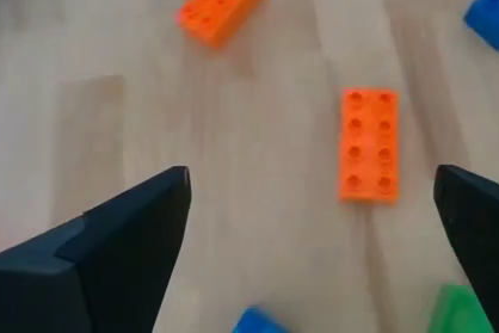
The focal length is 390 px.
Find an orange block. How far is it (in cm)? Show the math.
Position in the image: (370, 143)
Endpoints: (368, 201), (370, 88)
Span in pixels = sqrt((370 - 368)^2 + (201 - 88)^2) = 113 px
Actual span ≈ 6.4 cm
Depth = focal length * actual span / span in pixels = 390 * 6.4 / 113 = 22.1 cm
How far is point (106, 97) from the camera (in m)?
0.267
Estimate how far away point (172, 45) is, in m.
0.274
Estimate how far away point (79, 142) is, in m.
0.258
